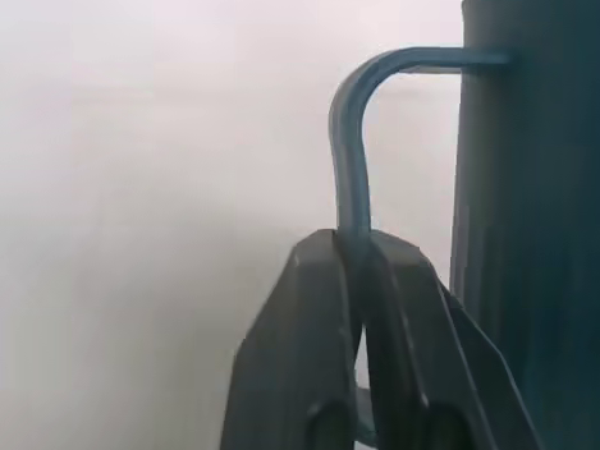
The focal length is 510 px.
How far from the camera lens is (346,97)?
0.292 feet

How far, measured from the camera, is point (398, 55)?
94 millimetres

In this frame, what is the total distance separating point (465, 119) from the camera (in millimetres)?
104

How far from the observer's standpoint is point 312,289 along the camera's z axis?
68mm

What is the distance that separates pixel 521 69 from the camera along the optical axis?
87 millimetres

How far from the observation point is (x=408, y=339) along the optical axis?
0.063 meters

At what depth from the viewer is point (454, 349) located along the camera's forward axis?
0.202 feet

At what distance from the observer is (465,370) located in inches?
2.36
